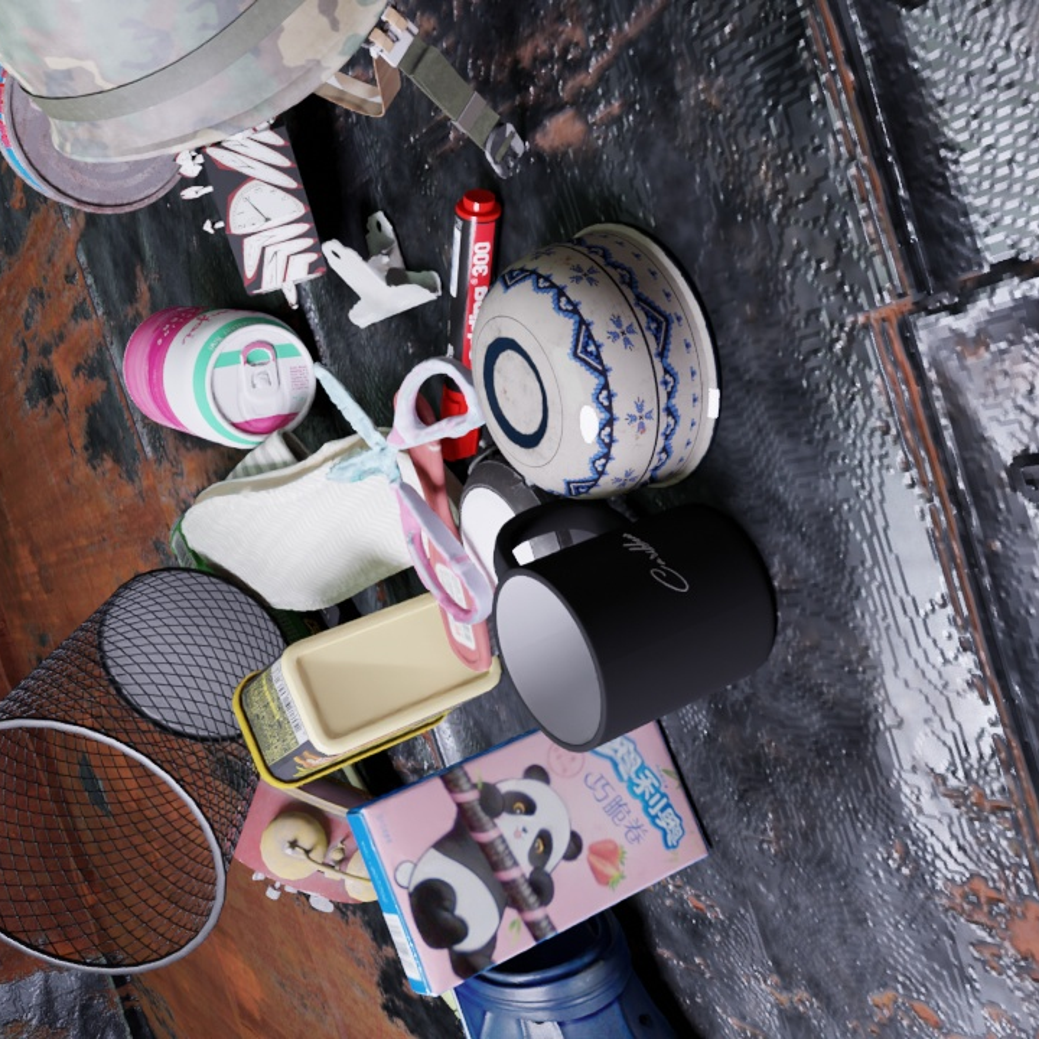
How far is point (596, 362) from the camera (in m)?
0.521
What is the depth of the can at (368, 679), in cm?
77.7
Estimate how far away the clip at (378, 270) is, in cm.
72.2
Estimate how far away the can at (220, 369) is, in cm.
89.9
